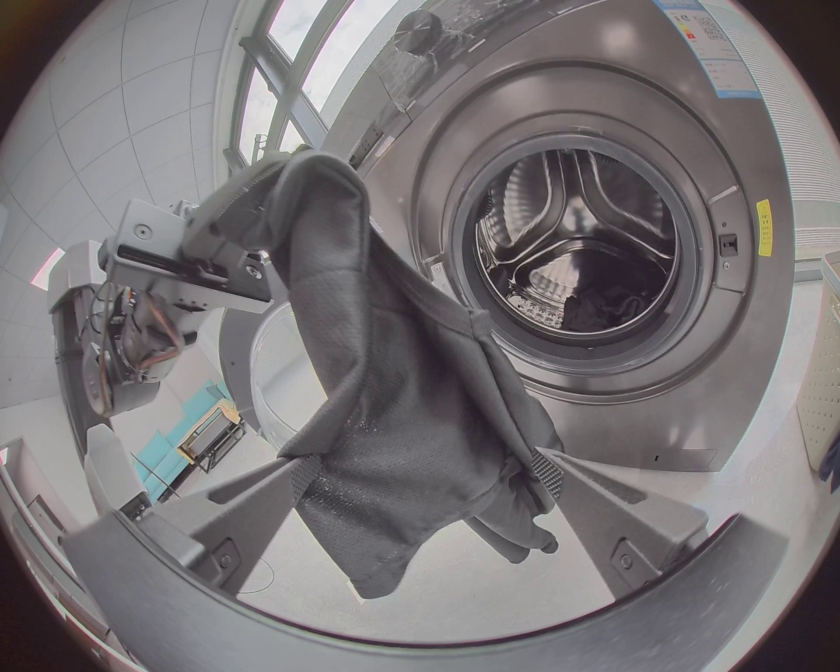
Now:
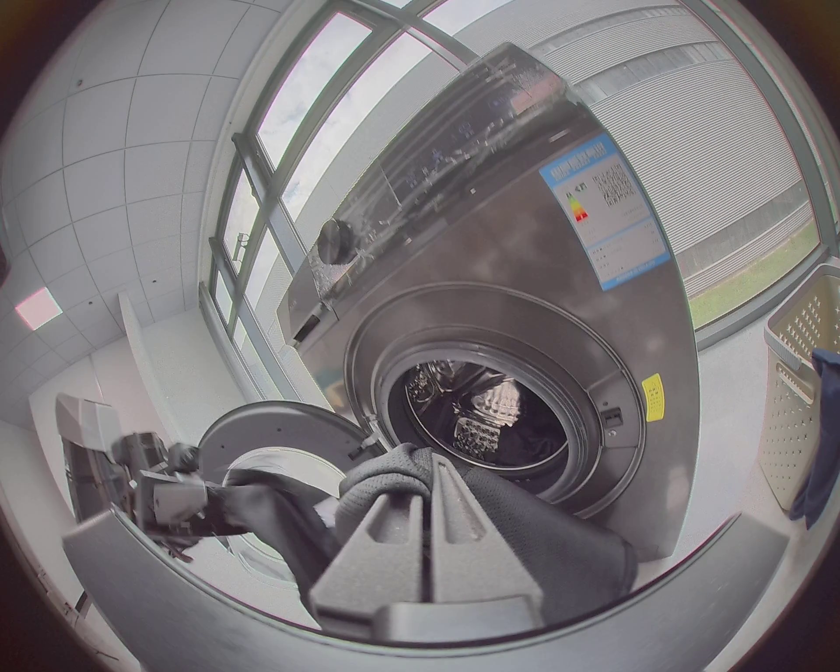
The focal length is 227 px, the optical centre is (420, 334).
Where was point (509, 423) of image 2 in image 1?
[576, 295]
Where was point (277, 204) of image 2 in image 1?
[297, 95]
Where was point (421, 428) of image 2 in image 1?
[490, 286]
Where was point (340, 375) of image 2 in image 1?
[402, 203]
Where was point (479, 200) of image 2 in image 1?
out of view
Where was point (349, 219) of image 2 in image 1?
[437, 10]
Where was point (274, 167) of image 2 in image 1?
[292, 59]
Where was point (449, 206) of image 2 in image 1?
out of view
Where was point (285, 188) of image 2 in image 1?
[305, 79]
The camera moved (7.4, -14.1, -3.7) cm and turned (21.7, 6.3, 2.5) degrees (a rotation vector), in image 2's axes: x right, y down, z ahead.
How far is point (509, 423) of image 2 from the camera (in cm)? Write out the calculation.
Same point in image 1: (576, 295)
Lens distortion: too large to triangulate
Estimated depth ~ 51.7 cm
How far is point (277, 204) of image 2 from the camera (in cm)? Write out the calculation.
Same point in image 1: (297, 95)
Lens distortion: too large to triangulate
Estimated depth ~ 142.1 cm
